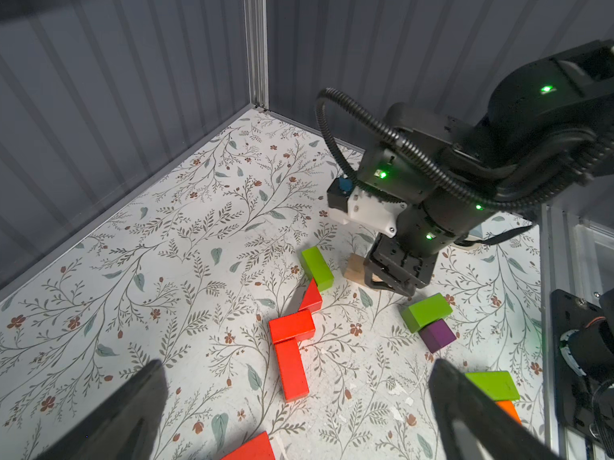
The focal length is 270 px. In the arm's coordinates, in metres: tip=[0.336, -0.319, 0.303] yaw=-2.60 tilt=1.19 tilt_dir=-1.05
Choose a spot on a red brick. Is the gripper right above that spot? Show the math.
Red brick: at (290, 373)
Where the gripper would land: (284, 441)
Error right in the picture ≈ 0.005 m
Error up in the picture ≈ 0.060 m
Picture right, in the arm's axes = (cos(yaw), sin(yaw)) = (cos(-2.60), sin(-2.60)) = (-0.857, -0.516)
Picture up, in the arm's axes = (-sin(yaw), cos(yaw)) = (0.516, -0.857)
Move = error right * picture right + error up * picture up = 0.005 * (-0.857, -0.516) + 0.060 * (0.516, -0.857) = (0.027, -0.054) m
Target = tip + move = (0.336, -0.319) + (0.027, -0.054) = (0.363, -0.373) m
Distance to move = sqrt(0.027^2 + (-0.054)^2) = 0.060 m
Lined up (within 0.02 m)? 0.060 >= 0.02, so no
